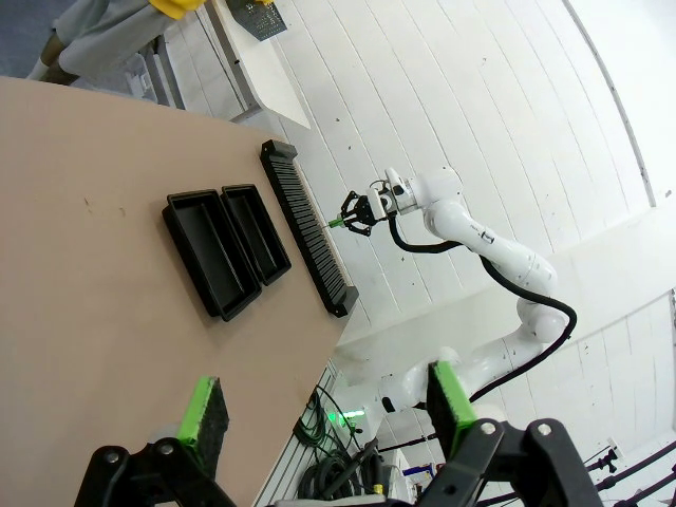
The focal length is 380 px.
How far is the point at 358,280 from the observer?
7.238ft

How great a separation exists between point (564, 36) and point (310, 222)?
1.828 m

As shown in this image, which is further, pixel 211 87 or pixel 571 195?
pixel 211 87

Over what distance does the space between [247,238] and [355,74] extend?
166.7cm

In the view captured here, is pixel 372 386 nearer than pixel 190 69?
Yes

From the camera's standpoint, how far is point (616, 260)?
5.566 feet

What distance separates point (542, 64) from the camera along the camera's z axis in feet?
5.479

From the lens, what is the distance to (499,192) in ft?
6.155

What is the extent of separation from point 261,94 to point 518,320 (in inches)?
67.65

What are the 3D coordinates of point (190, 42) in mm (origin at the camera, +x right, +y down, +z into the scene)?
(-962, -1416, 2102)

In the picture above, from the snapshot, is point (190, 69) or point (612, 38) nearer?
point (612, 38)

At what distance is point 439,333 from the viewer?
6.891 feet

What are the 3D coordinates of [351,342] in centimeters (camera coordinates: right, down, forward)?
(8.3, 50.5, 225.6)

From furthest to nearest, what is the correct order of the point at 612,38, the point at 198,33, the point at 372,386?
the point at 198,33, the point at 612,38, the point at 372,386

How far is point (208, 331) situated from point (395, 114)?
5.816 feet

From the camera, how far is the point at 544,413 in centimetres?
198.1

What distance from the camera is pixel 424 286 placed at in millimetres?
2136

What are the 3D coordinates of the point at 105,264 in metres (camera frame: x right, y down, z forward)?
(-0.253, 0.007, 0.364)

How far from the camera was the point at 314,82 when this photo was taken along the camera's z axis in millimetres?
2021

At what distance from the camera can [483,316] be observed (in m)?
2.010

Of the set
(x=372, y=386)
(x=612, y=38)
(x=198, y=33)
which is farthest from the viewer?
(x=198, y=33)

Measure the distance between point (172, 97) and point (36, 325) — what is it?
7.641ft

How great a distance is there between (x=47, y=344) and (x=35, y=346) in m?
0.014
